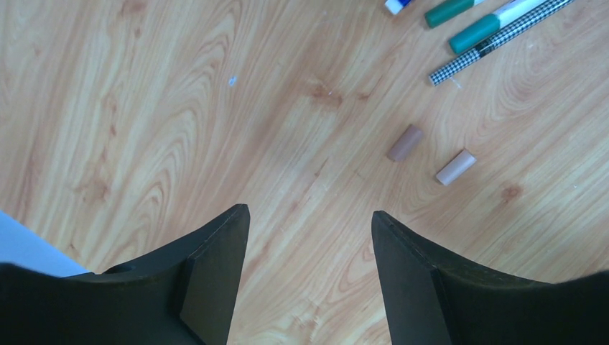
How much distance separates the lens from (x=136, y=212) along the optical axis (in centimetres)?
32.3

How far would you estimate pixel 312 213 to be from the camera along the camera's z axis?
28.5 centimetres

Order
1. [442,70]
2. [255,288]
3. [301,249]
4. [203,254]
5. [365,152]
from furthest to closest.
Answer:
[255,288] → [301,249] → [365,152] → [442,70] → [203,254]

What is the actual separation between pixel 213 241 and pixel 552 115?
254 mm

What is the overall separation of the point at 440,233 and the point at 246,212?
0.620 feet

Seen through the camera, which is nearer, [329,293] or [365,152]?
[365,152]

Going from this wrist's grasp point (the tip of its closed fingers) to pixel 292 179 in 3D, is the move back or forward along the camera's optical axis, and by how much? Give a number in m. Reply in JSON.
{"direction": "forward", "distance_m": 0.130}

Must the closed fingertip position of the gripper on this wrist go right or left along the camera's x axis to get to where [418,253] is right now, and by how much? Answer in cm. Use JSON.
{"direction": "right", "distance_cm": 3.2}

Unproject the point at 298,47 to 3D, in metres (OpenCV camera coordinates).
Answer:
(-0.009, -0.102, 0.246)

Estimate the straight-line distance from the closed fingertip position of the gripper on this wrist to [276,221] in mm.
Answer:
151

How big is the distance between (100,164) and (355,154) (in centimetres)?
25.8

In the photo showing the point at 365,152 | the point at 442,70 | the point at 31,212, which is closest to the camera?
the point at 442,70

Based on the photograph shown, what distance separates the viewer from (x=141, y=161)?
304mm

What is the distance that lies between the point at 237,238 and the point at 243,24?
0.192m

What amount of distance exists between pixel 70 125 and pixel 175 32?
153 millimetres

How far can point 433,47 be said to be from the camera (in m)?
0.228

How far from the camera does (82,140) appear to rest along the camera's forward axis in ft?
1.019

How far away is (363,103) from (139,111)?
0.677 ft

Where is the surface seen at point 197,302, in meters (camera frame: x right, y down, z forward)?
(-0.031, 0.035, 0.085)

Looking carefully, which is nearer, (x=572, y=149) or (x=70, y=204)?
(x=572, y=149)

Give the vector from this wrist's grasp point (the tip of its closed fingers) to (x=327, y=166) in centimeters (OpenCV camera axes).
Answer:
(1.6, -2.6, 12.0)

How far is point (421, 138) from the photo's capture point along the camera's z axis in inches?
9.60

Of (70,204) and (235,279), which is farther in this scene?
(70,204)

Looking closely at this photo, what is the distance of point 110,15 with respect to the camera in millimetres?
268

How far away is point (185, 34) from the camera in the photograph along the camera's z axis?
26.0 centimetres

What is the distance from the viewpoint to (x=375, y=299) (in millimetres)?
298

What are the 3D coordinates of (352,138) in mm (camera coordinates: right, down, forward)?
(36, -31, 258)
